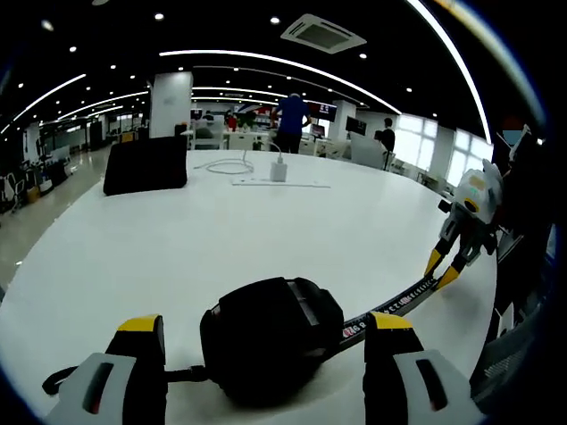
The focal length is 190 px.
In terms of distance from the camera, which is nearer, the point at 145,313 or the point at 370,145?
the point at 145,313

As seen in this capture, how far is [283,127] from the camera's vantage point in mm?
2862

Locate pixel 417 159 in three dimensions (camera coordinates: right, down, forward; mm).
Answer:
(4151, -1702, 4653)

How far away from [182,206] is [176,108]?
5.546m

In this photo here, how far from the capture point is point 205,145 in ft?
8.764

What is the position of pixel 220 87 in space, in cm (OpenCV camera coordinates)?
(-201.2, -416.0, 505.1)

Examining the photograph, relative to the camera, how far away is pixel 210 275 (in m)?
0.191

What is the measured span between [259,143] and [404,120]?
203.02 inches

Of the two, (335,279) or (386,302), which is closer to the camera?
(386,302)

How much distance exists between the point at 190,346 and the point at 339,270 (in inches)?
7.65

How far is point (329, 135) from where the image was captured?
6.059m

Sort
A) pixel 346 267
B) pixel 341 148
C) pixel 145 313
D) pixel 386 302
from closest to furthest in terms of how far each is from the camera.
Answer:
pixel 145 313, pixel 386 302, pixel 346 267, pixel 341 148

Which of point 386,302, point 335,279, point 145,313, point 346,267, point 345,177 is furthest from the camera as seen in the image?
point 345,177

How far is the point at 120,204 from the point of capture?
289 mm

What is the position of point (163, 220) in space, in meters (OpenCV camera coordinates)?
(-0.197, 0.010, 0.270)

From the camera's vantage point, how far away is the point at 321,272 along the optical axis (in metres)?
0.225

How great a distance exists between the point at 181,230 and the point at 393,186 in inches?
37.85

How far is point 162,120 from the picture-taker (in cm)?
405.3

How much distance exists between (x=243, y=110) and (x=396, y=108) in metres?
5.016

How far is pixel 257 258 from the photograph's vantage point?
232mm

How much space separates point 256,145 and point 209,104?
12.355 ft

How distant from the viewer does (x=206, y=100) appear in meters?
5.301

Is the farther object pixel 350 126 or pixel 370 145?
pixel 350 126
